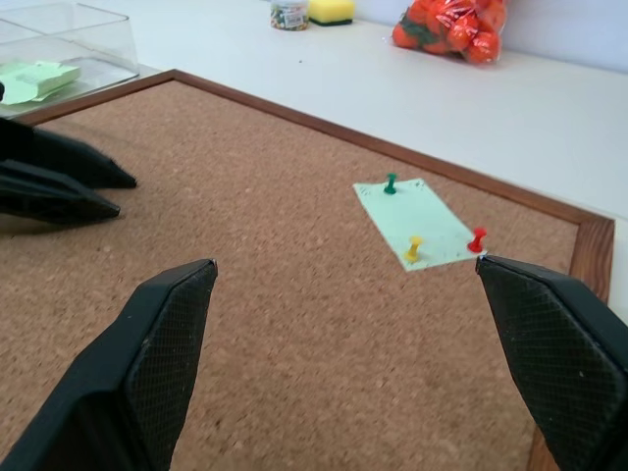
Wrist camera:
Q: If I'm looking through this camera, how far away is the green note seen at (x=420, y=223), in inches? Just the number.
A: 8.7
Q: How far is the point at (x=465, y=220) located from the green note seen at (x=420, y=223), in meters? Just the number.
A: 0.029
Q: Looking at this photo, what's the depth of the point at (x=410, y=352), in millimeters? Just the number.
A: 155
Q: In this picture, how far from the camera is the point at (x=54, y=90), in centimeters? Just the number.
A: 35.4
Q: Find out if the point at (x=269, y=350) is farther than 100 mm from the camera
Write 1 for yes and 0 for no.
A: 1
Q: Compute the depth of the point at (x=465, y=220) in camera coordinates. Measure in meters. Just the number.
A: 0.226
